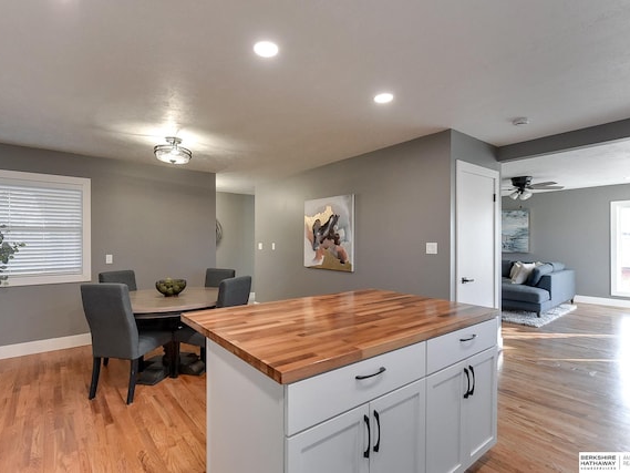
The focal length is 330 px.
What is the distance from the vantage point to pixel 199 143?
140 inches

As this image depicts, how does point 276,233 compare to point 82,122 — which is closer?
point 82,122

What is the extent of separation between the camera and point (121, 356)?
8.32 feet

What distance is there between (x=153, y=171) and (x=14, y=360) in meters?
2.68

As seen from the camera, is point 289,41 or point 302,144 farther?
point 302,144

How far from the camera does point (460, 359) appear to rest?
64.8 inches

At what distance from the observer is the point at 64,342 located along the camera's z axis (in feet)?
12.5

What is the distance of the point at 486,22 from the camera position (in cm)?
167

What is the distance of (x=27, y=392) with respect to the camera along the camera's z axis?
8.79ft

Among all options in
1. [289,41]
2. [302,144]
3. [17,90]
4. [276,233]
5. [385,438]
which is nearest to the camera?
[385,438]

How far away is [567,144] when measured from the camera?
341 cm

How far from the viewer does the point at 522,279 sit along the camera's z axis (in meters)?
6.06

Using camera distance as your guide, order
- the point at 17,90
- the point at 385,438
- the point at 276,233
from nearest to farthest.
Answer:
the point at 385,438
the point at 17,90
the point at 276,233

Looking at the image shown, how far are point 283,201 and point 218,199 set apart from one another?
2.09 meters

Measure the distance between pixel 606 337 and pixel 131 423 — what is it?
218 inches

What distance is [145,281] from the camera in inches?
173

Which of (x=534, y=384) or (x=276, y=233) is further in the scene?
(x=276, y=233)

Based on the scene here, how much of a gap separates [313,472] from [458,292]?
2.68 metres

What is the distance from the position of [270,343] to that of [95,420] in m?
1.95

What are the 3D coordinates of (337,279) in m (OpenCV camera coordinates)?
(0.30, 0.60, 4.55)

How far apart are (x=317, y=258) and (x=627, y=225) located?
618cm

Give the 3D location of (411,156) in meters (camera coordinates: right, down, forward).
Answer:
(1.05, -0.87, 3.61)

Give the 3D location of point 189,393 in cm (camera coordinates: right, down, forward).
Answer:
(-105, 132, 271)
